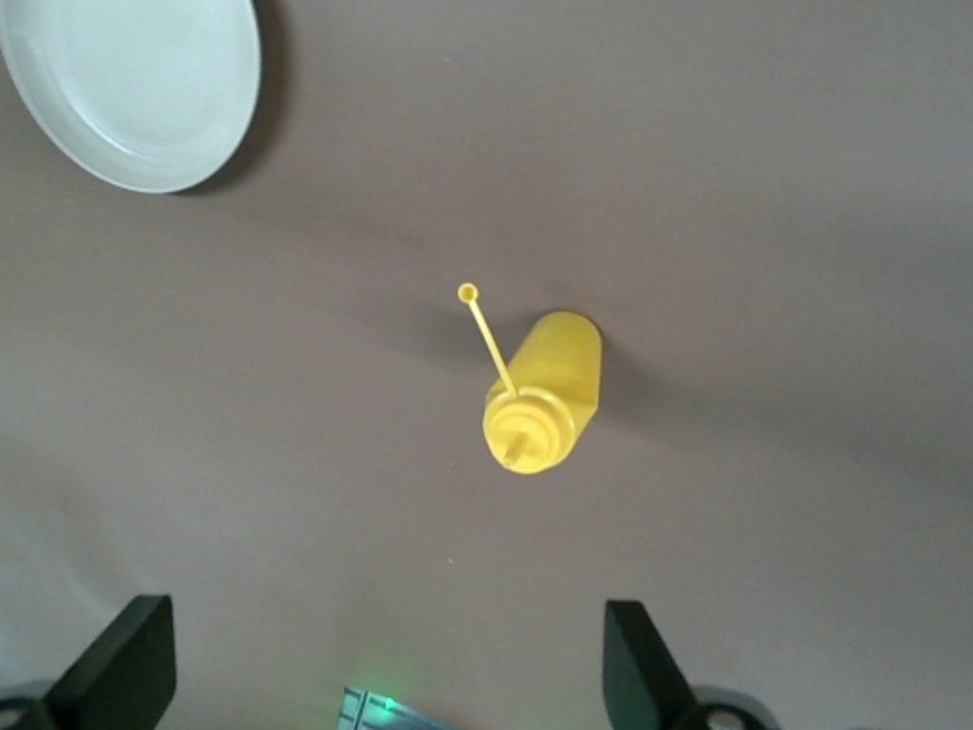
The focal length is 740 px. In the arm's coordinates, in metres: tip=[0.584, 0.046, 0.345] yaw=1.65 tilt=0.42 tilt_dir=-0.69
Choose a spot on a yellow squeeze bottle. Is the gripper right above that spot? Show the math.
Yellow squeeze bottle: pixel (542, 402)
Going straight down, the gripper lands at: (579, 233)
Gap right in the image ≈ -0.001 m
Gap up in the image ≈ -0.057 m
Image right, in the arm's axes = (cos(yaw), sin(yaw)) = (cos(1.65), sin(1.65)) = (-0.079, 0.997)
Image up, in the arm's axes = (-sin(yaw), cos(yaw)) = (-0.997, -0.079)
Move = gap right × image right + gap up × image up = -0.001 × (-0.079, 0.997) + (-0.057) × (-0.997, -0.079) = (0.057, 0.004) m
Goal = tip + move = (0.584, 0.046) + (0.057, 0.004) = (0.641, 0.050) m
Distance to move = √(0.057² + 0.004²) = 0.057 m
Lined up (within 0.02 m)? 0.057 ≥ 0.02, so no
